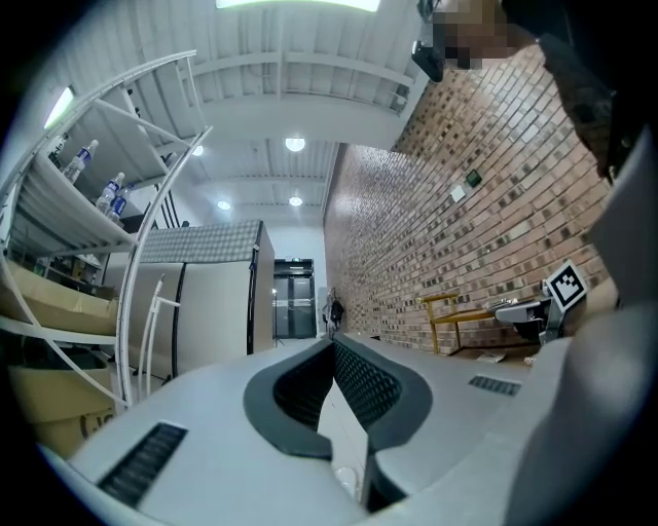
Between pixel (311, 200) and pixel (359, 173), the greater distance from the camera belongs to pixel (311, 200).
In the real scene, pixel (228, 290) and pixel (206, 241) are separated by 0.67 m, point to point.
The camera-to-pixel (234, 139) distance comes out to 1.29 m.
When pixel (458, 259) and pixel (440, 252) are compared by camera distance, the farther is pixel (440, 252).
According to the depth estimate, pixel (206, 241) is 1.48 m from the camera.
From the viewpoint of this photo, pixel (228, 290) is 1.33 m away.
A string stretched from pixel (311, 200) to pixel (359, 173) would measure 4.51 m.
